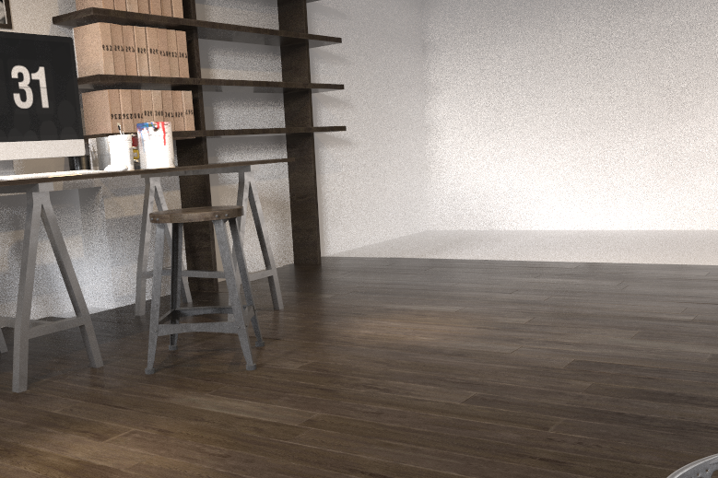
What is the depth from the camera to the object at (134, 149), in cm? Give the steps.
Edge pixels: (133, 133), (136, 169)
Actual size parallel to the image plane ≈ 15.1 cm
Size in pixels = sqrt((136 - 133)^2 + (169 - 133)^2) = 36 px
Focal length ≈ 820 px
Distance from the camera = focal length * actual size / size in pixels = 820 * 15.1 / 36 = 343.9 cm
